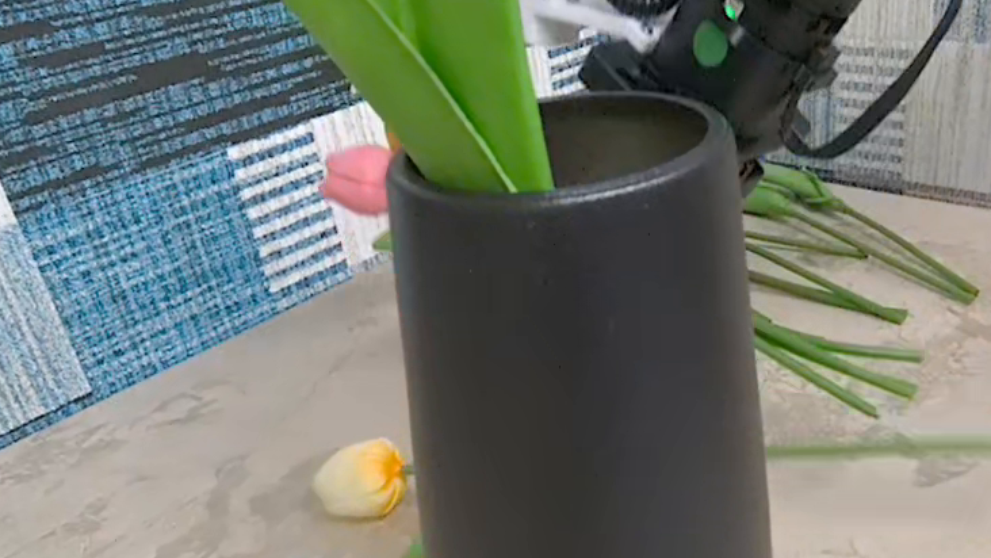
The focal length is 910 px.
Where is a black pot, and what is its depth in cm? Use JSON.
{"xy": [573, 297], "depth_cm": 16.4}
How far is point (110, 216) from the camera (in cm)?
59.5
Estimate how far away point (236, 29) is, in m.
0.63
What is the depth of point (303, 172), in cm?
69.2
